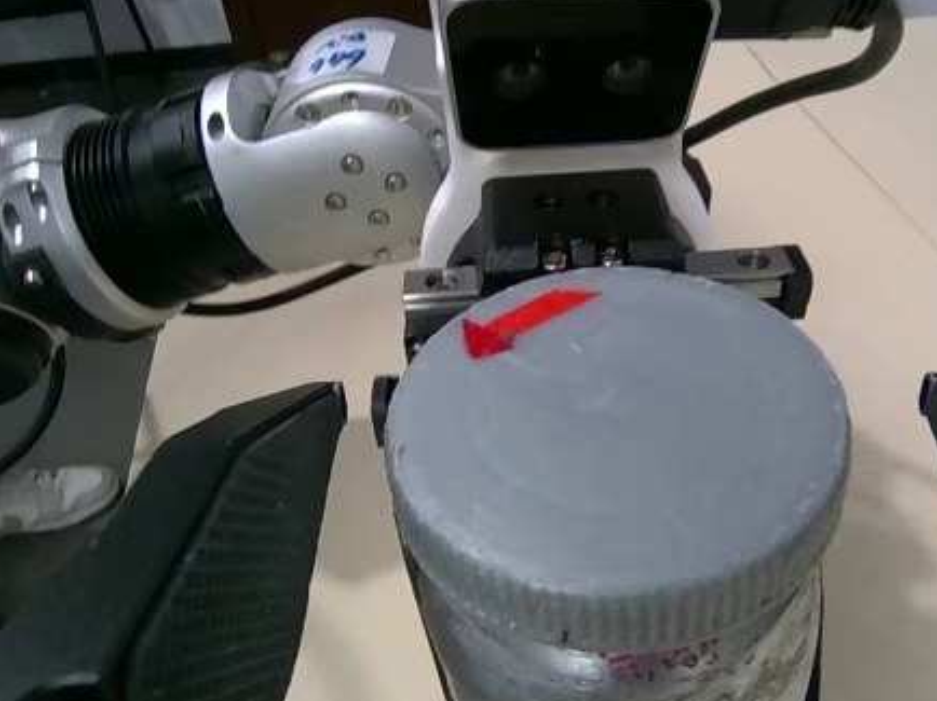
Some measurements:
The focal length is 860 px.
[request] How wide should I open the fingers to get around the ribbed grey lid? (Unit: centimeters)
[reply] 4.4 centimetres
